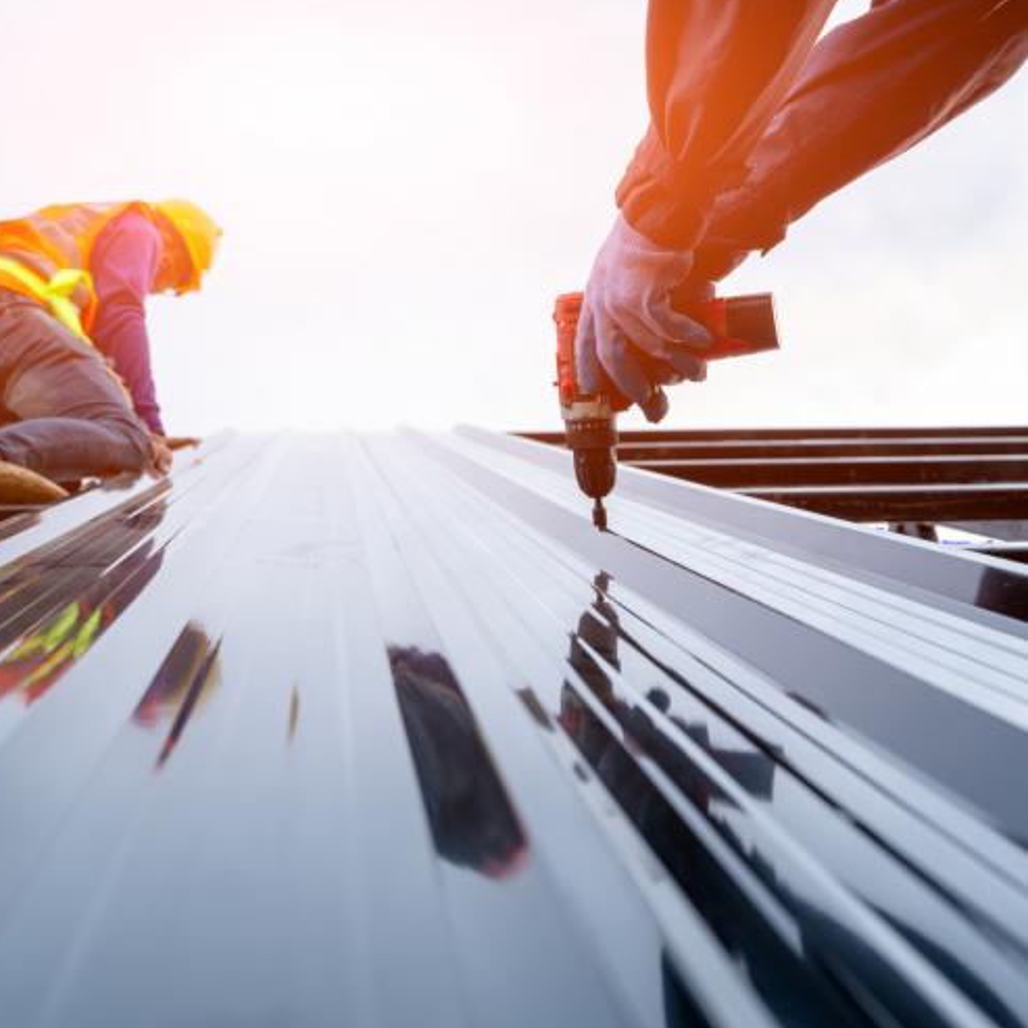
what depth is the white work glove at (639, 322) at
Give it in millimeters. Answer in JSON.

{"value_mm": 906}

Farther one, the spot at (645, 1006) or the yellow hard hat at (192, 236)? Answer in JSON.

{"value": "yellow hard hat at (192, 236)"}

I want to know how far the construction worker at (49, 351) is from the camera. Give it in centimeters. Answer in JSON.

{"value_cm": 143.2}

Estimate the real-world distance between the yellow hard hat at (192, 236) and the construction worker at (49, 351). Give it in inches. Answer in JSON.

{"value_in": 21.3}

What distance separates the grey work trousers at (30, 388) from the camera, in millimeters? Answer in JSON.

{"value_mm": 1438}

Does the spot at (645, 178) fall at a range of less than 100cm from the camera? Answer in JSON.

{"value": true}

